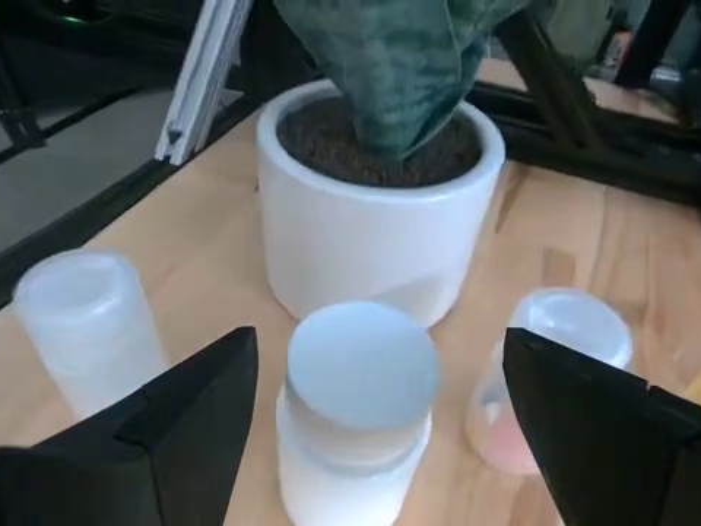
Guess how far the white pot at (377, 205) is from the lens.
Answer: About 149 mm.
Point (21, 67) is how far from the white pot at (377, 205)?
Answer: About 2355 mm.
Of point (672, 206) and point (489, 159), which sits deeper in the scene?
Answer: Point (672, 206).
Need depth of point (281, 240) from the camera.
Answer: About 183 mm.
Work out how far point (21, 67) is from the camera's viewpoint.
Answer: About 1901 mm.
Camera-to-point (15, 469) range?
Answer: About 37 mm.
